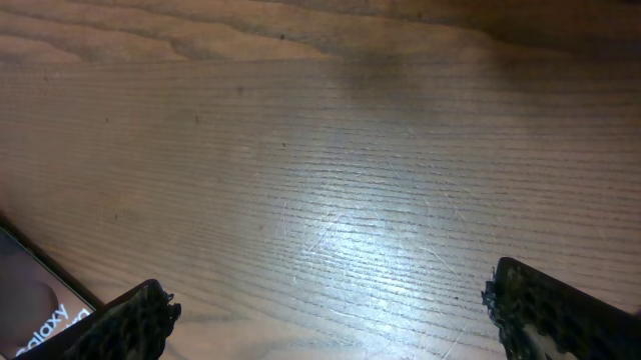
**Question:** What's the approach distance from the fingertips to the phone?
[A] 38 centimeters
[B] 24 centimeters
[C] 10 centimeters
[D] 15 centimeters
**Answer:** [D]

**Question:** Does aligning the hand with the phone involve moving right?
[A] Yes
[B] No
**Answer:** [B]

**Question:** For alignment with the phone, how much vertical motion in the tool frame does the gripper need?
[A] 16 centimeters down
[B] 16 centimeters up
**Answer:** [A]

